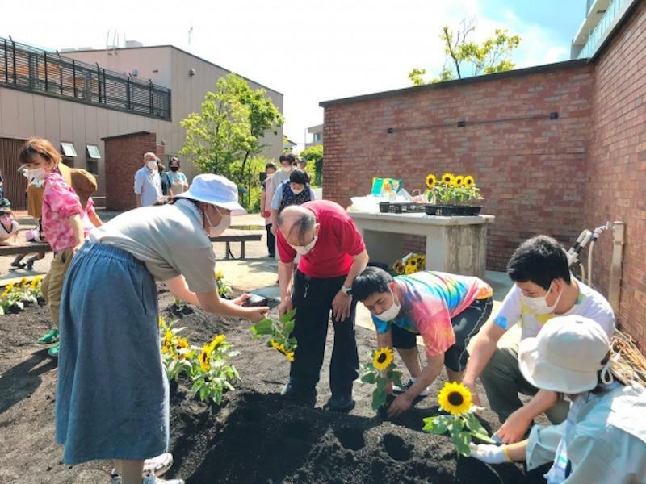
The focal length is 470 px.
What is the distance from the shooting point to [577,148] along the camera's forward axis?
663cm

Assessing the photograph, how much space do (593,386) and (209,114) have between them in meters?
21.7

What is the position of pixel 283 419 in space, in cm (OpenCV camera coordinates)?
(-22, 96, 255)

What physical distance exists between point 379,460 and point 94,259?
5.10 feet

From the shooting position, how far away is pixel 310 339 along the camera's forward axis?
10.5ft

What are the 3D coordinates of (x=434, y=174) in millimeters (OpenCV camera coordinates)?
(1939, -1169, 8203)

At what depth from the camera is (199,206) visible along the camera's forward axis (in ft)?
7.22

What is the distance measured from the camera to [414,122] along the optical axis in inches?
329

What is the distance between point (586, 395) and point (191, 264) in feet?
5.24

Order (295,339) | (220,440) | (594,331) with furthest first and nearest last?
(295,339) > (220,440) > (594,331)

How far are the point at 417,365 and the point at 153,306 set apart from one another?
1921 millimetres

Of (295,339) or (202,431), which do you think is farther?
(295,339)

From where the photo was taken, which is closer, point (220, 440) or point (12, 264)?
point (220, 440)

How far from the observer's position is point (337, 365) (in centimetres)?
313

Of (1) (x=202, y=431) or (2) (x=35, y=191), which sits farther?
(2) (x=35, y=191)

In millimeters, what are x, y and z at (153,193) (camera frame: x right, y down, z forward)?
(-2917, -842, 8156)

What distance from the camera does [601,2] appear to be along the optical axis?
52.3ft

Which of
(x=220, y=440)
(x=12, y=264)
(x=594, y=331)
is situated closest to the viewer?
(x=594, y=331)

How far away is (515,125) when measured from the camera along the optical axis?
7176mm

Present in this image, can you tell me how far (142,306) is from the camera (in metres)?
2.02

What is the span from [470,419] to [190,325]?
126 inches

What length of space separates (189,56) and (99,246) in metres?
25.0

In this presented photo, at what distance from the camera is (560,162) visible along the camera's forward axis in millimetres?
6785
